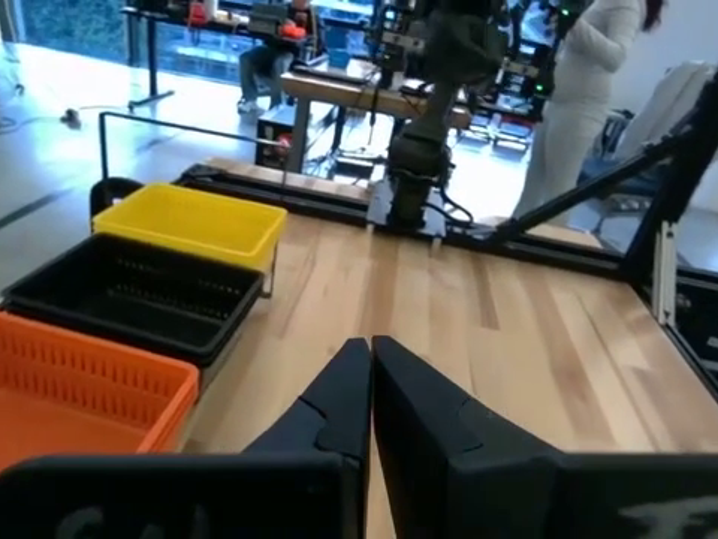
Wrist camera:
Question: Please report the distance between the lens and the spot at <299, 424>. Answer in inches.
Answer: Estimated at 2.6 inches.

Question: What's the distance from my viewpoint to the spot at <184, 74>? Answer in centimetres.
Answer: It's roughly 453.6 centimetres from the lens.

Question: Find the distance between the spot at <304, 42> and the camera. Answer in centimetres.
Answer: About 394.5 centimetres from the camera.

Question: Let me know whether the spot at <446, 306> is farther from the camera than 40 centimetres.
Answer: Yes

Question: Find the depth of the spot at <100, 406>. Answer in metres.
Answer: The spot at <100, 406> sits about 0.294 metres away.

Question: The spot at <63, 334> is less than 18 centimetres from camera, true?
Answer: No

